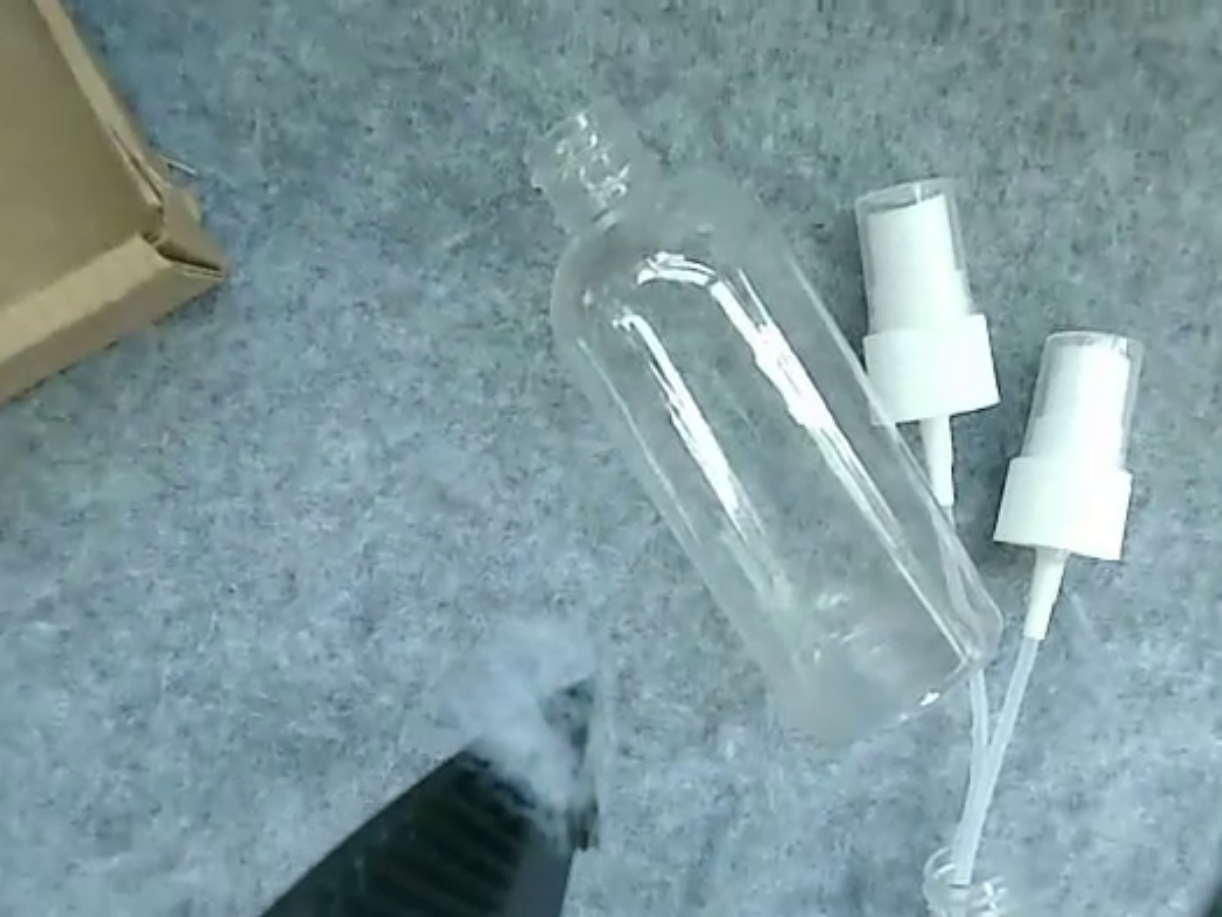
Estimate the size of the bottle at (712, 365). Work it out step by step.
Physical span ≈ 13.4 cm
Opposite edges: (565, 118), (917, 710)
Span in the image = √((917 − 565)² + (710 − 118)²) = 689 px
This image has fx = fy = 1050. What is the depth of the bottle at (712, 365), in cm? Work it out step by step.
Depth = focal length × physical span / span in the image = 1050 × 13.4 / 689 = 20.4 cm
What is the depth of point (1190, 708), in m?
0.23
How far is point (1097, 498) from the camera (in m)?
0.19
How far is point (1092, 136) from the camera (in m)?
0.20
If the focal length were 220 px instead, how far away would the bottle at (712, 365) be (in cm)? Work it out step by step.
Depth = focal length × physical span / span in the image = 220 × 13.4 / 689 = 4.3 cm
